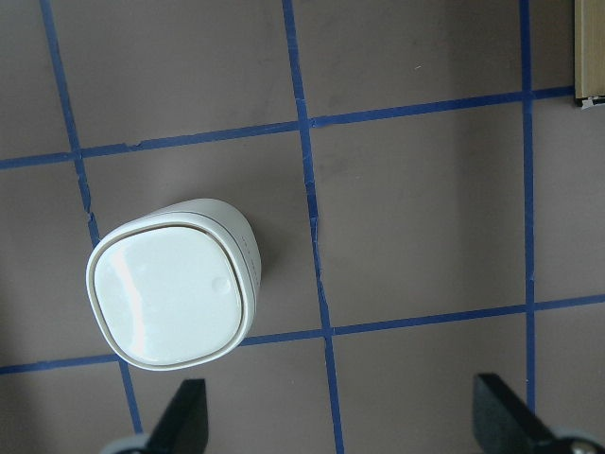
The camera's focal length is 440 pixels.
### Tell me how far into the scene the spot at pixel (x=44, y=357) sits, measured from the camera. I need it in mm.
513

### Estimate how far from the lens the spot at pixel (x=447, y=193) is. I need it in mm.
479

### quick q: the spot at pixel (x=338, y=50) under 800 mm from the cam? (yes/no)
Yes

### Determine whether the spot at pixel (x=100, y=104) is located at a distance greater than 700 mm from the camera. (yes/no)
No

### Give the depth of the spot at pixel (x=108, y=98) relative to the camera. I need it in mm.
451

